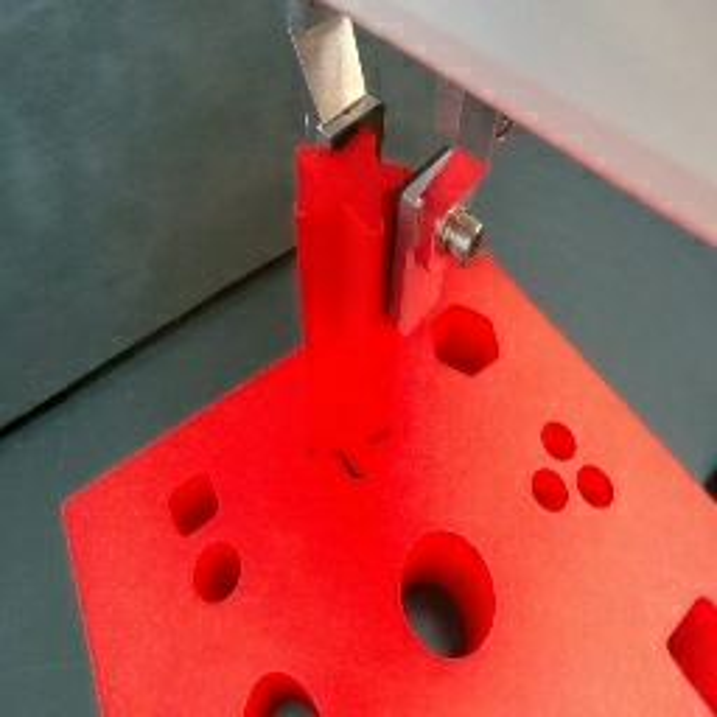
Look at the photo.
Looking through the camera, the tall slender red peg at 351,281 is about 122 millimetres away.
The distance between the lens and pixel 712,315 is 294 millimetres.
From the lens, pixel 284,424 is about 196 millimetres away.
The real-world distance between the tall slender red peg at 351,281 and pixel 68,491 is approximately 198 millimetres.
Comparing pixel 376,261 and pixel 68,491, the smaller distance from the camera belongs to pixel 376,261.
Pixel 301,446 appears at a camera distance of 190 millimetres.
The photo places pixel 54,264 at a depth of 240 millimetres.
